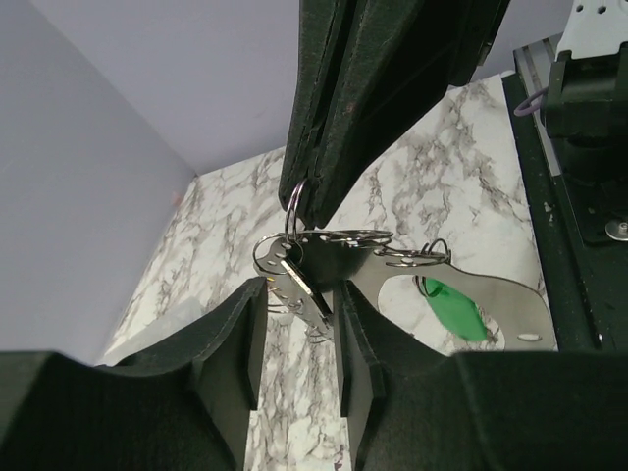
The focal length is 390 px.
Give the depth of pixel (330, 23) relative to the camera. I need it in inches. 4
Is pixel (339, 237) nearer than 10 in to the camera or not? Yes
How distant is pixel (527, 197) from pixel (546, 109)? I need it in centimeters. 14
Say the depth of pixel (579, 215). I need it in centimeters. 41
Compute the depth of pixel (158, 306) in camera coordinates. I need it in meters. 0.69
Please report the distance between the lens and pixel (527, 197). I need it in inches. 18
